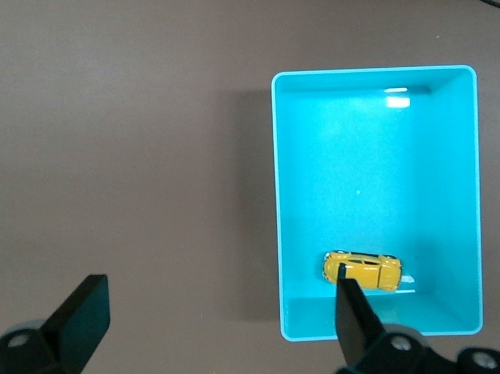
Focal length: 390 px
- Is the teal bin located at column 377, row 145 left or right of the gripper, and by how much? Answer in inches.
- 7.6 inches right to line up with the teal bin located at column 377, row 145.
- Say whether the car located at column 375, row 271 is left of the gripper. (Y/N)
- N
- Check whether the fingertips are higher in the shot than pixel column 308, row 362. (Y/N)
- Y.
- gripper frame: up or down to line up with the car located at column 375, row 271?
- For pointing at the car located at column 375, row 271, the required vertical shift in gripper coordinates is down.
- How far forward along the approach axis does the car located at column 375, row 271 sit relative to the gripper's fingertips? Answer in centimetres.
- Looks like 34.3 centimetres.
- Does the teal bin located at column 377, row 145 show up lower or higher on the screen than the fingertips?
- The teal bin located at column 377, row 145 is higher in the image.
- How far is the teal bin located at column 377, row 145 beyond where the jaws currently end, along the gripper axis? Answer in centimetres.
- The teal bin located at column 377, row 145: 39.1 centimetres.
